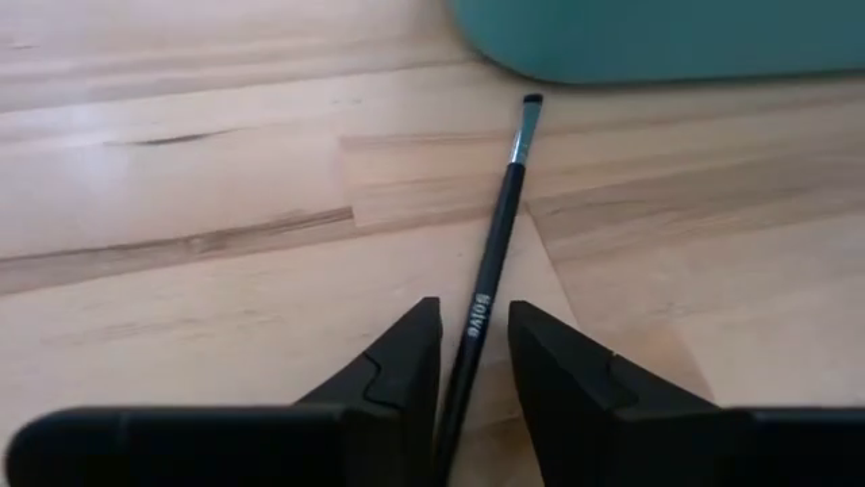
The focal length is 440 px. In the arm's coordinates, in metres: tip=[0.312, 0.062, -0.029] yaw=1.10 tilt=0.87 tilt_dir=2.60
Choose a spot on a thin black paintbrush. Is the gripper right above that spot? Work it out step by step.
Thin black paintbrush: pixel (493, 244)
Spot straight below the gripper: (476, 323)
Error right in the picture ≈ 0.005 m
Error up in the picture ≈ 0.019 m
Picture right, in the arm's axes = (cos(yaw), sin(yaw)) = (cos(1.10), sin(1.10)) = (0.454, 0.891)
Picture up, in the arm's axes = (-sin(yaw), cos(yaw)) = (-0.891, 0.454)
Move = error right * picture right + error up * picture up = 0.005 * (0.454, 0.891) + 0.019 * (-0.891, 0.454) = (-0.015, 0.013) m
New position = tip + move = (0.312, 0.062) + (-0.015, 0.013) = (0.297, 0.075) m
Distance to move = sqrt((-0.015)^2 + 0.013^2) = 0.01985 m
Lined up (within 0.02 m)? 0.01985 < 0.02, so yes
